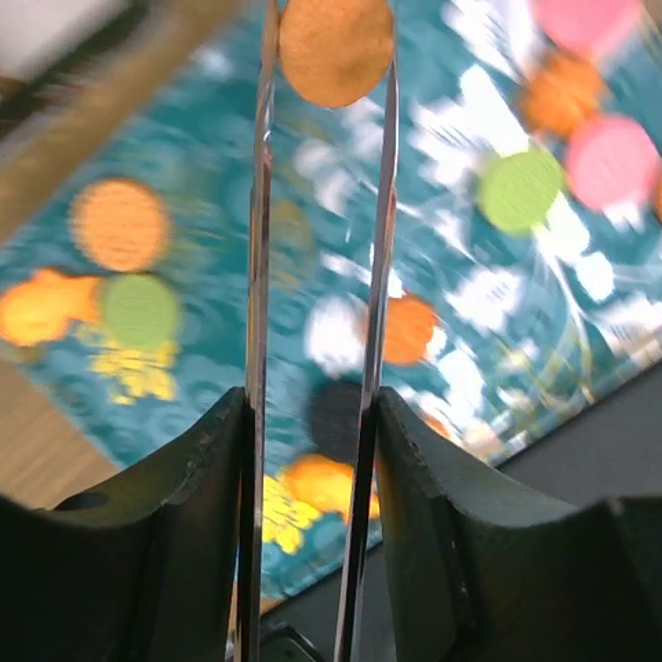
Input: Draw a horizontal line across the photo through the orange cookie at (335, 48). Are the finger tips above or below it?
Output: below
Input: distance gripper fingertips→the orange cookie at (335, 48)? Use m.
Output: 0.124 m
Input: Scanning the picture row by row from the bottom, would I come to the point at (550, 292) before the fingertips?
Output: no
